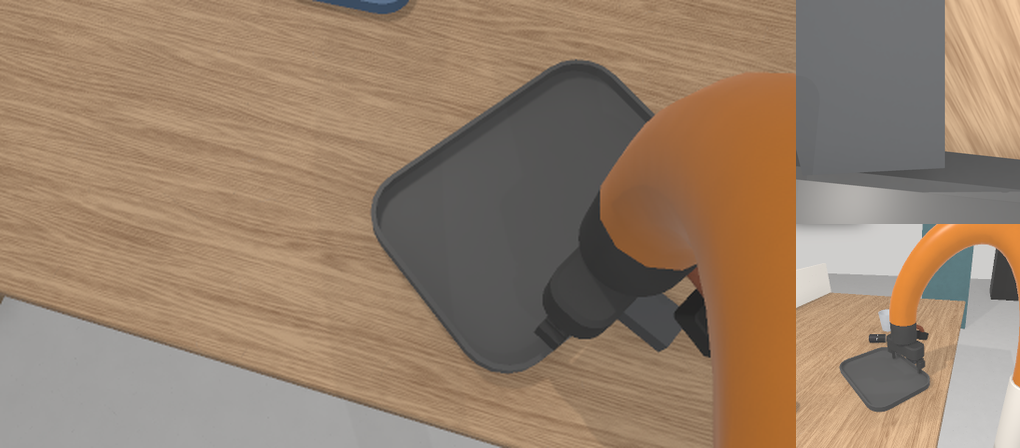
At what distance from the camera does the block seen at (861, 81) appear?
Roughly 5.5cm from the viewpoint.

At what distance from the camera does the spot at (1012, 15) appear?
Roughly 7.1cm from the viewpoint.

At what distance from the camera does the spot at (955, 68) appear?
Roughly 7.6cm from the viewpoint.

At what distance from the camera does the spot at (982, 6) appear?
Roughly 7.0cm from the viewpoint.

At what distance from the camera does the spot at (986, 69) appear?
Roughly 7.6cm from the viewpoint.

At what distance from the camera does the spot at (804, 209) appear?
Roughly 9.1cm from the viewpoint.

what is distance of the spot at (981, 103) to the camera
Estimated at 8.1cm.

